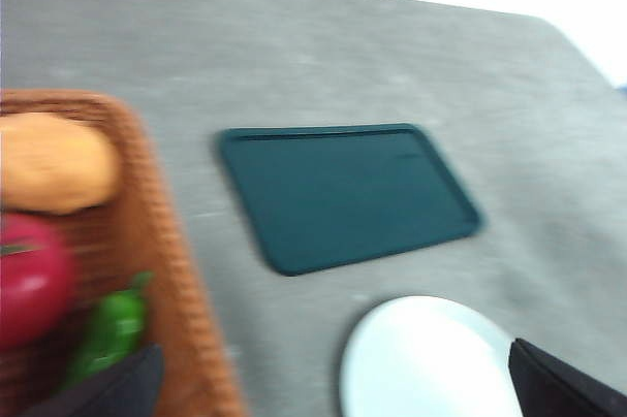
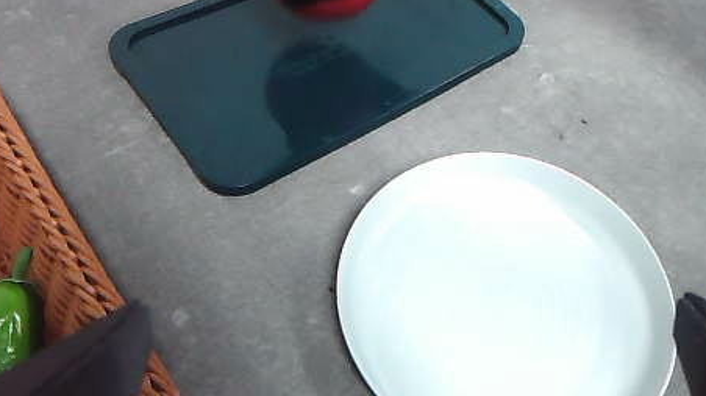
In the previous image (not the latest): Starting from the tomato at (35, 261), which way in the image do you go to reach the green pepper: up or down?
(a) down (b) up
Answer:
a
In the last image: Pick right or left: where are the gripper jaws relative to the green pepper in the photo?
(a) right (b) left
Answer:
a
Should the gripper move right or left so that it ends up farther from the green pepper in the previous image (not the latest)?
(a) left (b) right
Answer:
b
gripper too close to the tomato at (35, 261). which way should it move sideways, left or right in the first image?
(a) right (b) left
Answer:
a
